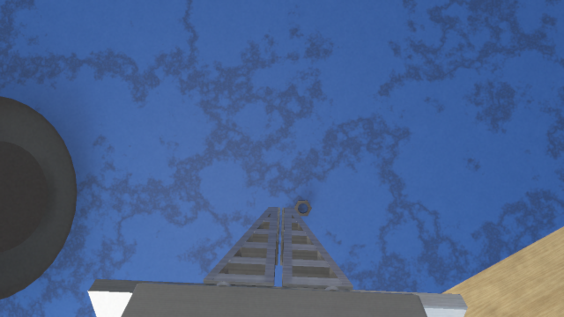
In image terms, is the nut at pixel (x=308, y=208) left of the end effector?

no

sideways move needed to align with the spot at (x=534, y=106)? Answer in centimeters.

20.7 centimeters right

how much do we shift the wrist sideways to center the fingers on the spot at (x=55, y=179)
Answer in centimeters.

19.6 centimeters left

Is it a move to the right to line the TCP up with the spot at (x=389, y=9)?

yes

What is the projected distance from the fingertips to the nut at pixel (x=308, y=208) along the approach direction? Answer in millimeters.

99 millimeters

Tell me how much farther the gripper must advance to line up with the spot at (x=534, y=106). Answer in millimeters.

145 millimeters

